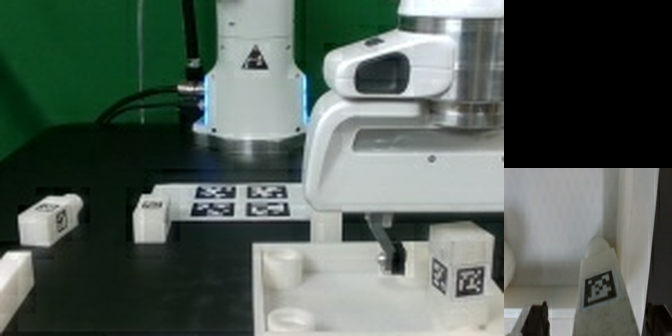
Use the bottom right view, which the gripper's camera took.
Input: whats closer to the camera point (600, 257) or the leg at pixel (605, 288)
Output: The leg at pixel (605, 288) is in front.
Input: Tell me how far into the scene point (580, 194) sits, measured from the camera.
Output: The camera is 12.5 cm from point (580, 194).
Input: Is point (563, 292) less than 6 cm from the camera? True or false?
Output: false
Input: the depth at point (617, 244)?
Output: Its depth is about 12.6 cm.
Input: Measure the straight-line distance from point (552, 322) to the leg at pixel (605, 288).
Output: My estimate is 7.6 cm.
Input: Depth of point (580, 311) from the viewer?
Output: Depth: 6.9 cm.
